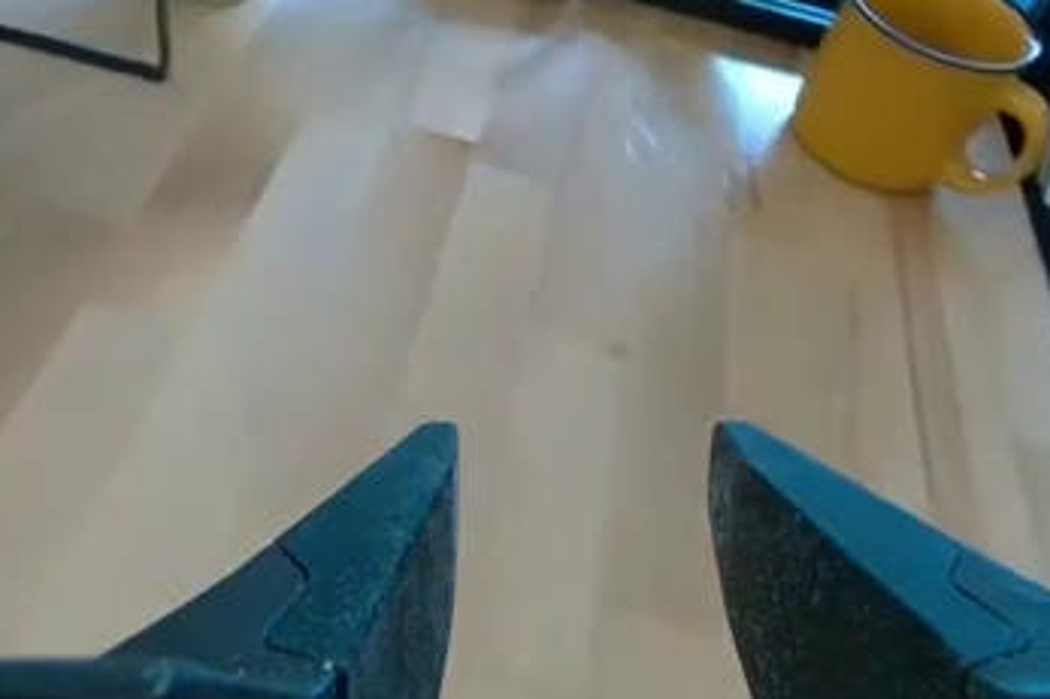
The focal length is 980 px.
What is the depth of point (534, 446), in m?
0.418
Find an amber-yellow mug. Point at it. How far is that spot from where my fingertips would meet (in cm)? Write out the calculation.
Where the fingertips would meet: pixel (580, 459), depth ≈ 11.0 cm
Amber-yellow mug: pixel (936, 92), depth ≈ 52.7 cm
Ahead = object depth - fingertip depth = 52.7 - 11.0 = 41.7 cm
Right of the fingertips ≈ 23.1 cm
Down from the fingertips ≈ -12.5 cm
Distance = sqrt(ahead^2 + right^2 + down^2) = sqrt(41.7^2 + 23.1^2 + (-12.5)^2) = 49.3 cm
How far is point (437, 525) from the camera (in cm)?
8.6
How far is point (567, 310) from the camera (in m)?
0.472
